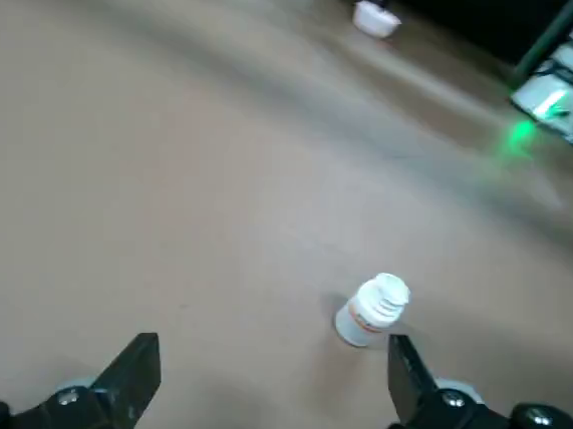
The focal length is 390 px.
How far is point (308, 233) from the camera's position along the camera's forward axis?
36.1 centimetres

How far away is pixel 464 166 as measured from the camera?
61.9 cm

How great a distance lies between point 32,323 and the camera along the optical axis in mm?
219

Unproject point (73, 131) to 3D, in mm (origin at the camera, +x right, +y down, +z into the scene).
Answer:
(-181, -71, 335)

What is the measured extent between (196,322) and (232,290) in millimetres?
38

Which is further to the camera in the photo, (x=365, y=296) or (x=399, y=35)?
(x=399, y=35)

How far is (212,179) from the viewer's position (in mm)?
361

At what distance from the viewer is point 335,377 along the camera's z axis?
26.7cm

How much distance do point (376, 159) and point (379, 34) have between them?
64.3cm

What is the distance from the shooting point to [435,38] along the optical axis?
1330 millimetres

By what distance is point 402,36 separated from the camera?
1136mm

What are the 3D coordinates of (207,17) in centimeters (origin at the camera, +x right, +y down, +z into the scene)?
(-12.9, -32.1, 63.4)

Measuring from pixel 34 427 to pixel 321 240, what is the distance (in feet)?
0.93

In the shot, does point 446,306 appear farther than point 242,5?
No

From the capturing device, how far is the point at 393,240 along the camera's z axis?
405 mm

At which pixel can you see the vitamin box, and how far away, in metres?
(373, 310), 0.267 metres

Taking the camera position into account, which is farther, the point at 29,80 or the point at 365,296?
the point at 29,80

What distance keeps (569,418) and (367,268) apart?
10.69 inches
